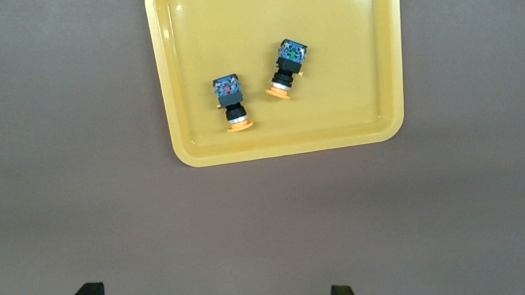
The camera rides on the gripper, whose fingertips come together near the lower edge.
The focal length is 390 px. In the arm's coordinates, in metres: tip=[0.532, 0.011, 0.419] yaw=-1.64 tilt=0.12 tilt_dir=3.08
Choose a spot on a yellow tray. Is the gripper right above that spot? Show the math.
Yellow tray: at (179, 63)
Spot straight below the gripper: (236, 132)
Offset right in the image: about -0.080 m
Offset up in the image: about 0.097 m
Image right, in the arm's axes = (cos(yaw), sin(yaw)) = (cos(-1.64), sin(-1.64)) = (-0.069, -0.998)
Image up, in the arm's axes = (-sin(yaw), cos(yaw)) = (0.998, -0.069)
Move = offset right * image right + offset up * image up = -0.080 * (-0.069, -0.998) + 0.097 * (0.998, -0.069) = (0.102, 0.073) m
Goal = tip + move = (0.532, 0.011) + (0.102, 0.073) = (0.634, 0.084) m
Length of the move = sqrt(0.102^2 + 0.073^2) = 0.125 m
Lined up (within 0.02 m)? 0.125 >= 0.02, so no
